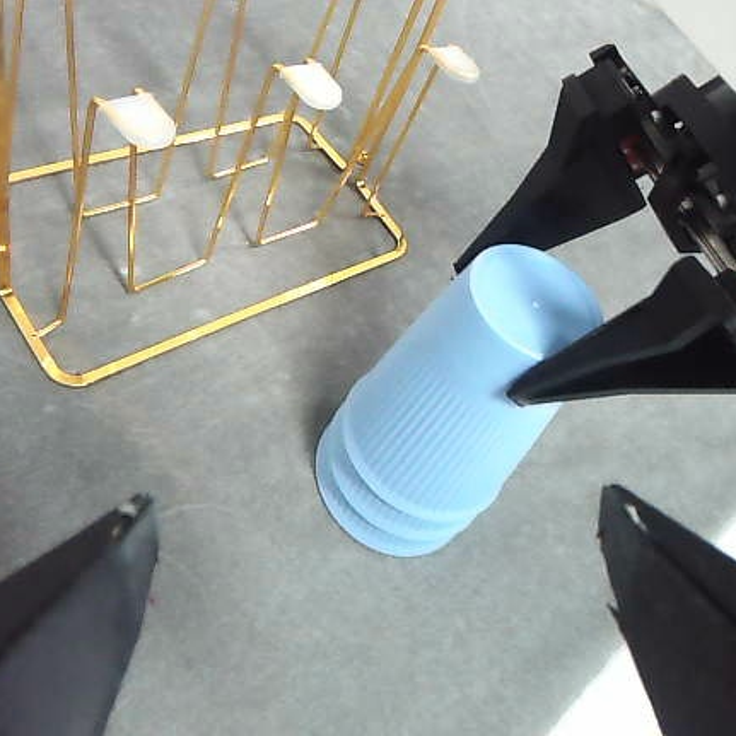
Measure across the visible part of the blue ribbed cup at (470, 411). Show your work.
Physical size ≈ 6.8 cm
Edges: (397, 343), (520, 458)
Apparent size = √((520 − 397)² + (458 − 343)²) = 168 px
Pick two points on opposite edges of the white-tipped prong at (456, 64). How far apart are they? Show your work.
Physical size ≈ 2.4 cm
Edges: (438, 46), (473, 81)
Apparent size = √((473 − 438)² + (81 − 46)²) = 49 px
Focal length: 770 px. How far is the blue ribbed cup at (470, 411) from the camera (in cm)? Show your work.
Depth = focal length × physical size / apparent size = 770 × 6.8 / 168 = 31.2 cm
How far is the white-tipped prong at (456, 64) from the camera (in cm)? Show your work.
Depth = focal length × physical size / apparent size = 770 × 2.4 / 49 = 37.7 cm
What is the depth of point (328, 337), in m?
0.432
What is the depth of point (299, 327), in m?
0.429
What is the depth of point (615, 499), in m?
0.116
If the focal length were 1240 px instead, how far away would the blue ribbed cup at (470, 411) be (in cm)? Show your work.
Depth = focal length × physical size / apparent size = 1240 × 6.8 / 168 = 50.2 cm
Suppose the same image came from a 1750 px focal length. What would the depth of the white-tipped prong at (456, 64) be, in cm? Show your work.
Depth = focal length × physical size / apparent size = 1750 × 2.4 / 49 = 85.7 cm
